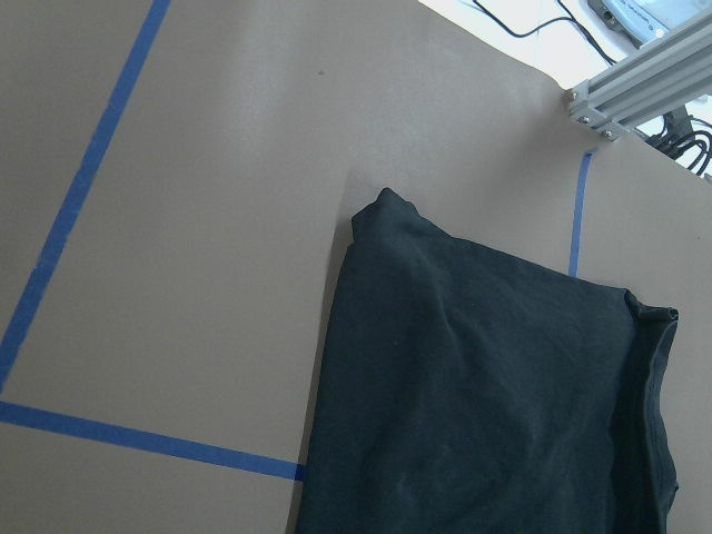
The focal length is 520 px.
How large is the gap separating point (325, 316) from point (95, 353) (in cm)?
14.6

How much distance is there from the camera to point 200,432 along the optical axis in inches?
12.28

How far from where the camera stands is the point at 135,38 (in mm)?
343

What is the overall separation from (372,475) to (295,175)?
21.5cm

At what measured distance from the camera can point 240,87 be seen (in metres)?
0.370

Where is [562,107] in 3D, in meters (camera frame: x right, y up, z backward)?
(0.206, 0.163, -0.519)

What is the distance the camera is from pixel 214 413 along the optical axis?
12.51 inches

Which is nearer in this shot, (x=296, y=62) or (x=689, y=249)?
(x=296, y=62)

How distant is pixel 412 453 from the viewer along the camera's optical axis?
1.177 ft

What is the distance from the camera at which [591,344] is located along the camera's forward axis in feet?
1.521

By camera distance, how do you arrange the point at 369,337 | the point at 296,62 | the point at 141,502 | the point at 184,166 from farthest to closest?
the point at 296,62, the point at 369,337, the point at 184,166, the point at 141,502

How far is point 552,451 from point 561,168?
0.263 metres

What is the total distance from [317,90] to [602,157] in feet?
1.030

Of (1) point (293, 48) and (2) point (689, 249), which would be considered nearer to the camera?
(1) point (293, 48)

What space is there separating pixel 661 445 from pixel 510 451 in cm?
18.7

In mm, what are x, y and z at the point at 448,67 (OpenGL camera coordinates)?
(82, 182, -463)

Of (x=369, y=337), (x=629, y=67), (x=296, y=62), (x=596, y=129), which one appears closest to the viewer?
(x=369, y=337)

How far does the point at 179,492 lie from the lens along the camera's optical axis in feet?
0.987

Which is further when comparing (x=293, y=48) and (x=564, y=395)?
(x=564, y=395)

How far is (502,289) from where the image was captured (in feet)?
1.428

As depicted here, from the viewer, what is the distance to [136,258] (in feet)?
1.036

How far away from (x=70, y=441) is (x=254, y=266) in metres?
0.146

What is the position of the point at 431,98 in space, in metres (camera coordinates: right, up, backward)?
(0.064, 0.148, -0.447)
